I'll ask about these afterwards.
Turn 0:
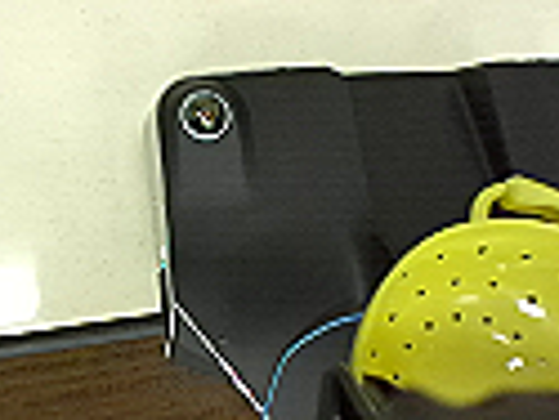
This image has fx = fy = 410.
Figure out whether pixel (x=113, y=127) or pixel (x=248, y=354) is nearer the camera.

pixel (x=248, y=354)

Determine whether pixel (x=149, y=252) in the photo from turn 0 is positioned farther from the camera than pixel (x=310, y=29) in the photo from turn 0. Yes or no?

no

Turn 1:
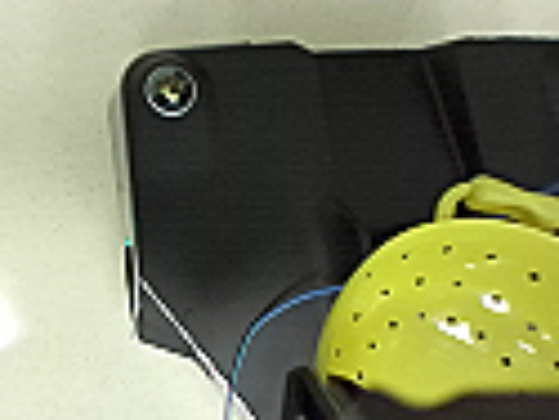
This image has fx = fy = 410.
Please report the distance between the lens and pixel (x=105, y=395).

~64.7 cm

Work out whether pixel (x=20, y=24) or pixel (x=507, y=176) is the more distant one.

pixel (x=20, y=24)

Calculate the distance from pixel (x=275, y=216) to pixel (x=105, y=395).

~46.2 cm

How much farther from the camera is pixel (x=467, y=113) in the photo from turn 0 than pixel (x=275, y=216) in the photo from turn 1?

11.4 cm

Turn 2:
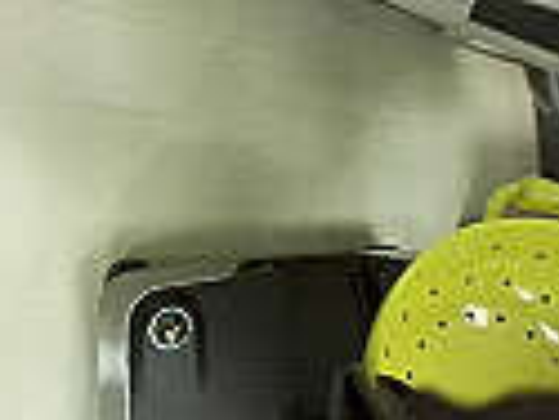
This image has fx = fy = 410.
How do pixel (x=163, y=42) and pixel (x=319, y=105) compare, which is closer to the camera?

pixel (x=163, y=42)

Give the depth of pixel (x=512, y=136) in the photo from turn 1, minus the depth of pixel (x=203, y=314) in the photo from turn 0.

13.3 cm

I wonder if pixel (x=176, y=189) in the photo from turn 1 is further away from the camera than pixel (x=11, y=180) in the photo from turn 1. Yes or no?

no

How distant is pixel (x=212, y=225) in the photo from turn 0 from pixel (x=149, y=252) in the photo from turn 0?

~30.5 cm

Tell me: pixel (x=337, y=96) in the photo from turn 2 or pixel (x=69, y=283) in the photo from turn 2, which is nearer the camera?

pixel (x=69, y=283) in the photo from turn 2

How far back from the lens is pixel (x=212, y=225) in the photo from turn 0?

~43.2 cm

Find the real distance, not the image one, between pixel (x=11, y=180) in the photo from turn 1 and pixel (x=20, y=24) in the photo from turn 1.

~27.3 cm

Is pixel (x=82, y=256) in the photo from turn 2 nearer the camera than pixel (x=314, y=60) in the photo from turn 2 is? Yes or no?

yes

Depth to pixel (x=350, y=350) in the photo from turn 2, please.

~68.4 cm

